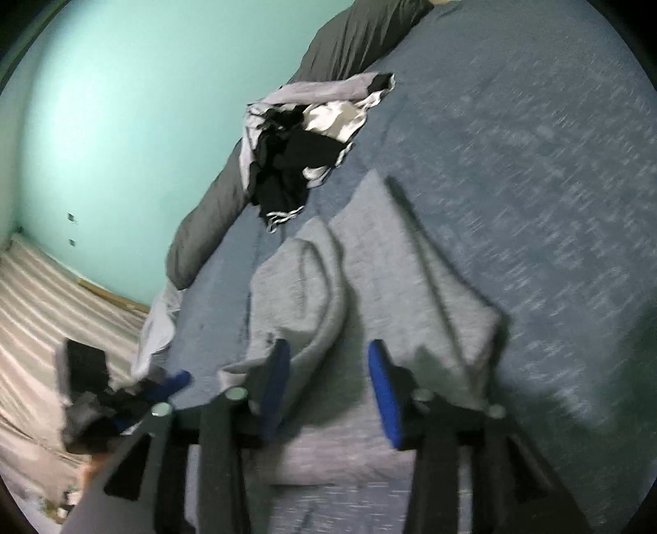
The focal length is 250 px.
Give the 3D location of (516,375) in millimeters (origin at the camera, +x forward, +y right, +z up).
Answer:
(96, 99, -51)

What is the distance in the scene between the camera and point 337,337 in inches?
8.52

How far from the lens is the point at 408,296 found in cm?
16.7

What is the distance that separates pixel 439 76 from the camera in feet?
0.934

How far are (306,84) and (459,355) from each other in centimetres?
72.8

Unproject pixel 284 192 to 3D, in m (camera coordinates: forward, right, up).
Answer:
(0.509, -0.088, 0.181)

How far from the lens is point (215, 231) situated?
3.347ft

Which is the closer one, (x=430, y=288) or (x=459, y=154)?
(x=430, y=288)

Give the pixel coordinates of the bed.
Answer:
(438, 164)

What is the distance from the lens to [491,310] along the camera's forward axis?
0.379 ft

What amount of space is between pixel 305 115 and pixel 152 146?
3.296ft

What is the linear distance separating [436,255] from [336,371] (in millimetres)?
122

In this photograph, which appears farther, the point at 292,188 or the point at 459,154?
the point at 292,188

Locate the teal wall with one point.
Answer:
(122, 102)

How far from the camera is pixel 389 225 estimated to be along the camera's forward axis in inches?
8.77

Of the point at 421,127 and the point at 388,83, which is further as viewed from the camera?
the point at 388,83

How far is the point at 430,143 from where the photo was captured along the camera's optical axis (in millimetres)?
247

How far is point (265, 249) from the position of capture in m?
0.544

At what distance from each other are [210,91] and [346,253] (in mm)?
1124
